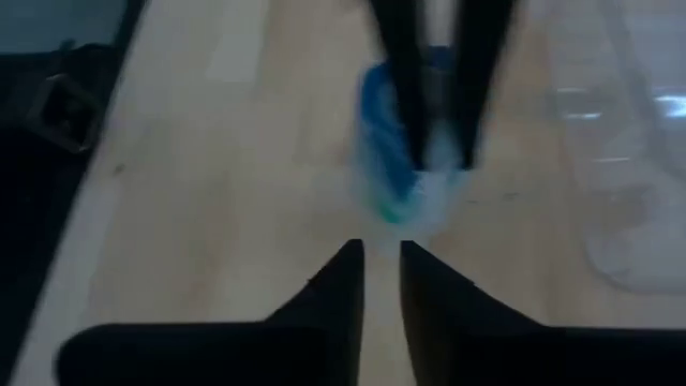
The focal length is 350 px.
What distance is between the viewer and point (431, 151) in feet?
0.295

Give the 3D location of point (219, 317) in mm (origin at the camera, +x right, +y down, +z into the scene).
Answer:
(-83, 80, 225)

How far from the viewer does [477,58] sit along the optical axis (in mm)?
78

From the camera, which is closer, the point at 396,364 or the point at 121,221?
the point at 396,364

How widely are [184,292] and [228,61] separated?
19.3cm

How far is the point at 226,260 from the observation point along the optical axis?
0.784 feet

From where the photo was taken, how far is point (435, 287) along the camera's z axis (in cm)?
7.3

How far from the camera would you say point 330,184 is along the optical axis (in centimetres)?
25.6

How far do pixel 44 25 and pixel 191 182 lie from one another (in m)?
0.234

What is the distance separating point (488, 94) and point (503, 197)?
185mm

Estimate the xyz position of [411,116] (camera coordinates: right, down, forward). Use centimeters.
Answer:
(1.6, -1.9, 8.7)

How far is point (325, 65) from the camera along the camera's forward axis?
295 mm

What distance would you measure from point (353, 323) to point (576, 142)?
26.7 cm

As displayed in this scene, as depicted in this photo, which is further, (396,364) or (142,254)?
(142,254)

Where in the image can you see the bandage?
(381, 122)

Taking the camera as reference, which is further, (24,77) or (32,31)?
(32,31)

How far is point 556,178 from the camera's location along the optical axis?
25.0 cm

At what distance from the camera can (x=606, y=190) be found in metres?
0.246
